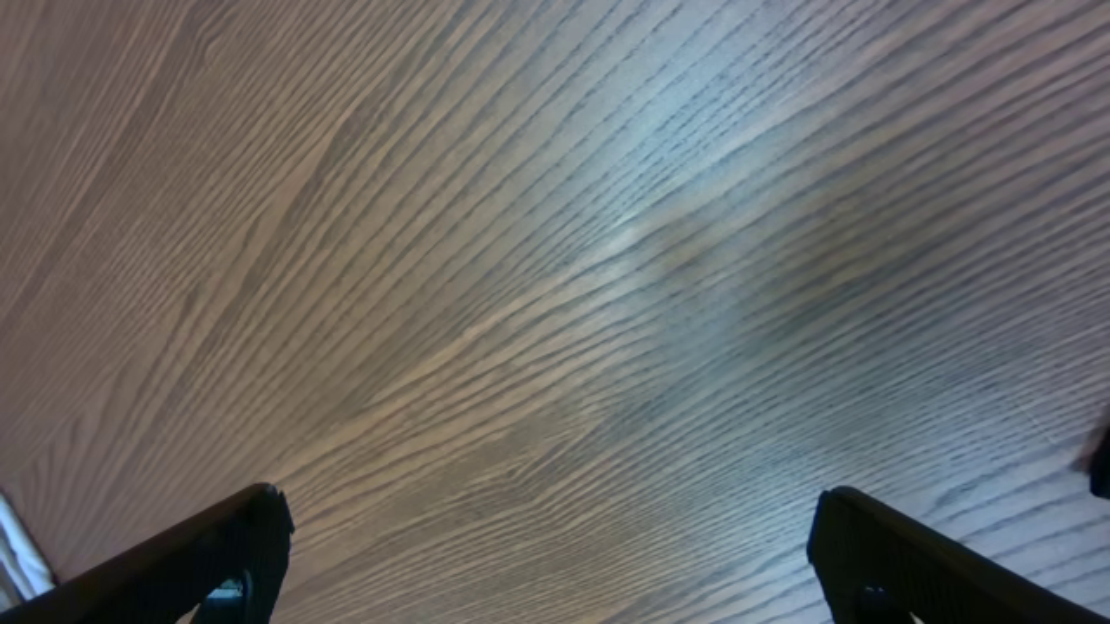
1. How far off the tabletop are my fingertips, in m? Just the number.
0.163
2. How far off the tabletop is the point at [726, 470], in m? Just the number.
0.000
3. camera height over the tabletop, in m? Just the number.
0.240
